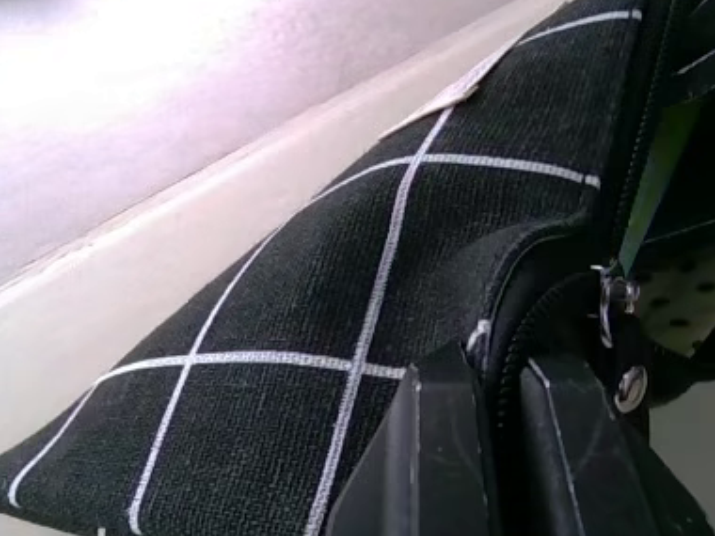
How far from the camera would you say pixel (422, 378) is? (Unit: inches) 3.2 in.
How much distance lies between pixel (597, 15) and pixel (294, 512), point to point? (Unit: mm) 101 mm.
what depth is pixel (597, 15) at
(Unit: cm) 13.4 cm.
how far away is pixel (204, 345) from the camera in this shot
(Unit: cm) 14.0 cm.
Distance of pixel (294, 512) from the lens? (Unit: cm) 11.2 cm.
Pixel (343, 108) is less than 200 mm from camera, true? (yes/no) No.
